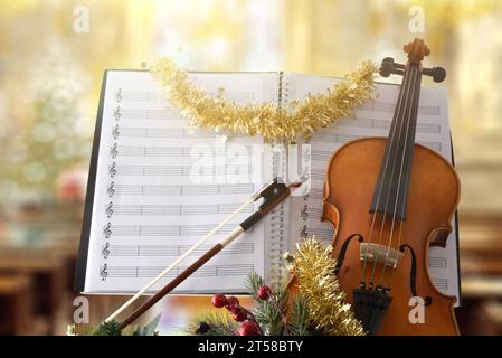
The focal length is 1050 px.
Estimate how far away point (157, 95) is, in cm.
132.8
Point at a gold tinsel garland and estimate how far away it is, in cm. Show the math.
Location: (264, 112)
Edges: (170, 101), (367, 99)
Apparent size = sqrt((367 - 170)**2 + (101 - 99)**2) = 197 px
True size ~ 24.4 cm
Distance = focal length * true size / apparent size = 1050 * 24.4 / 197 = 130.1 cm
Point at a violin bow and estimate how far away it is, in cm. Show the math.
Location: (268, 203)
Edges: (105, 321), (304, 176)
Apparent size = sqrt((304 - 105)**2 + (321 - 176)**2) = 246 px
True size ~ 29.7 cm
Distance = focal length * true size / apparent size = 1050 * 29.7 / 246 = 126.8 cm
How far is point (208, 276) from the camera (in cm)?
125.4
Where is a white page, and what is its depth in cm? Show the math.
Location: (373, 128)
Edges: (327, 78), (456, 295)
Apparent size = sqrt((456 - 327)**2 + (295 - 78)**2) = 252 px
True size ~ 31.9 cm
Distance = focal length * true size / apparent size = 1050 * 31.9 / 252 = 132.9 cm
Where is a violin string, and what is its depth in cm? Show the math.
Location: (395, 158)
Edges: (372, 285), (408, 71)
Apparent size = sqrt((408 - 372)**2 + (285 - 71)**2) = 217 px
True size ~ 27.4 cm
Distance = focal length * true size / apparent size = 1050 * 27.4 / 217 = 132.6 cm
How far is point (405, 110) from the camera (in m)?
1.311
